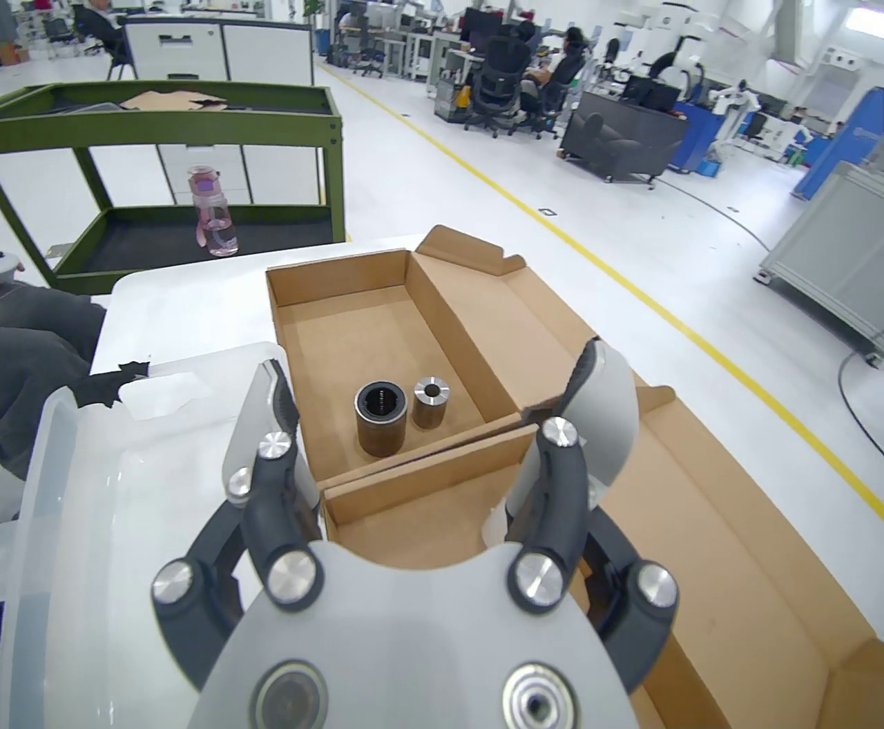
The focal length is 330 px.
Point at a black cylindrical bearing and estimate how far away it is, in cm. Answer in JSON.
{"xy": [382, 403], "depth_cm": 34.3}
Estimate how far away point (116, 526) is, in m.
0.286
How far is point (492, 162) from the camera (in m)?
3.006
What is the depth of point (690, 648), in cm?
21.5
